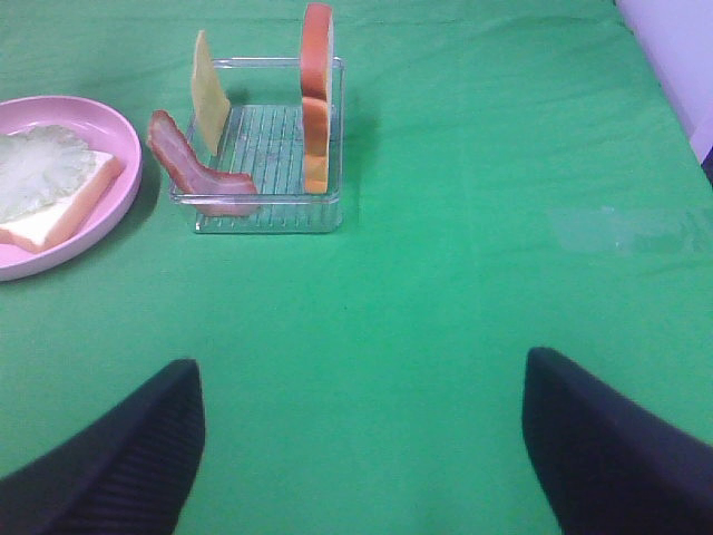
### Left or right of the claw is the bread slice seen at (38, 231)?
Left.

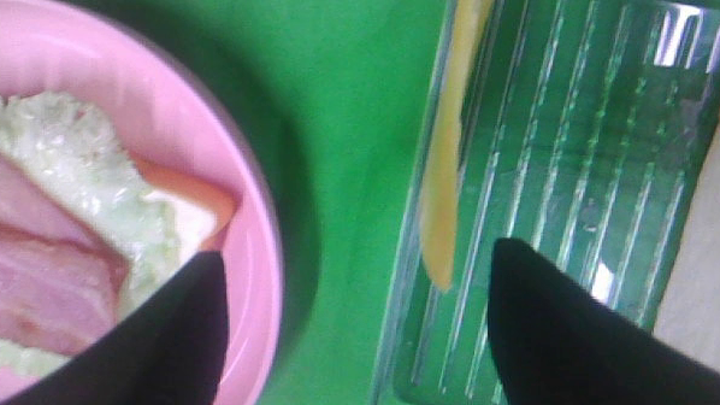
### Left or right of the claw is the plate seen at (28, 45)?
Left.

